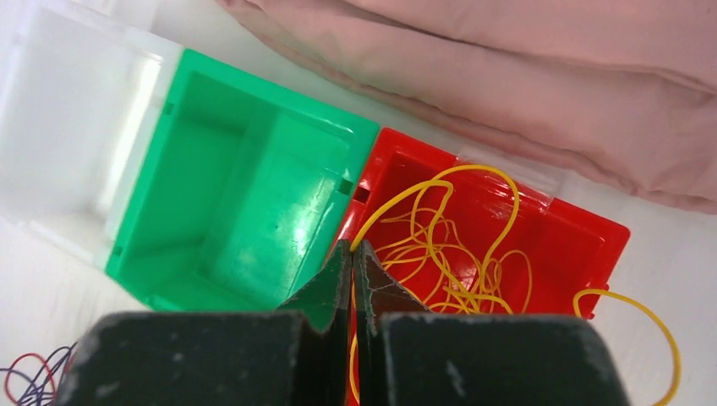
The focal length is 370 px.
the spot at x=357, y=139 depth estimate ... 18 cm
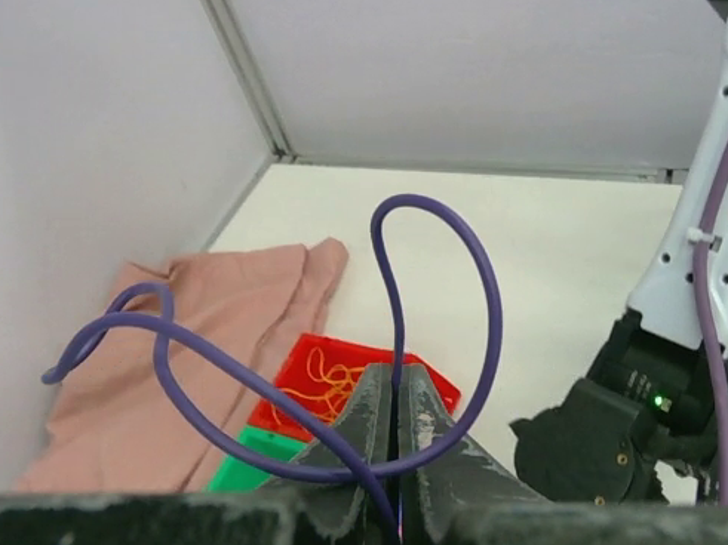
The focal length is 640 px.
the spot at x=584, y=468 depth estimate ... 29 cm
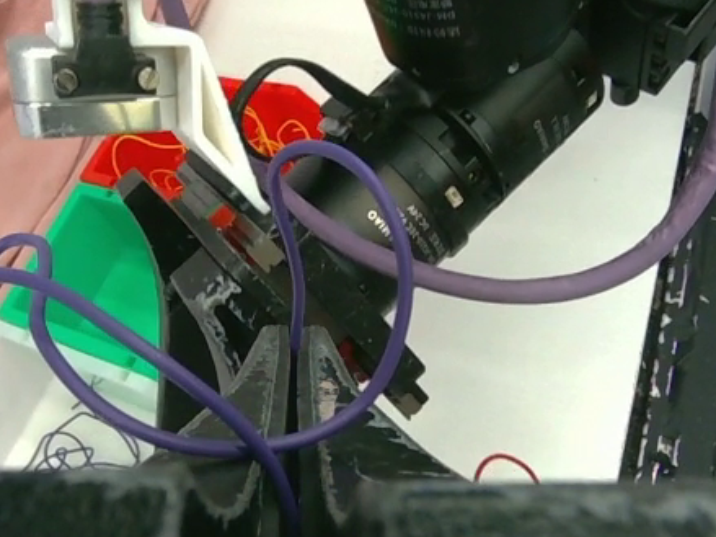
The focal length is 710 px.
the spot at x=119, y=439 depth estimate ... 51 cm
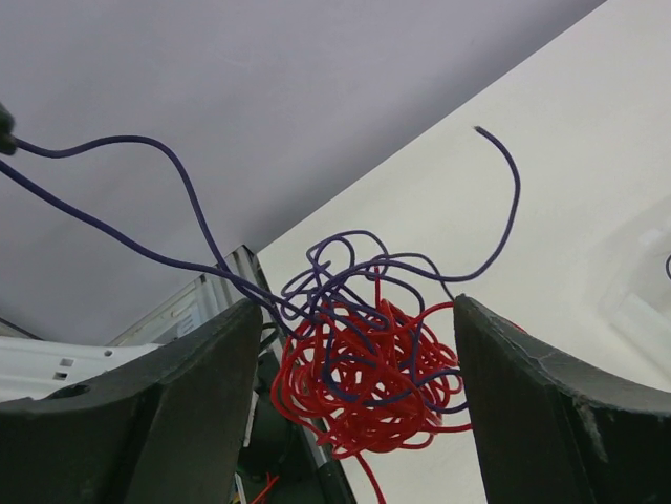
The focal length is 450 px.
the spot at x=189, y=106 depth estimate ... 55 cm
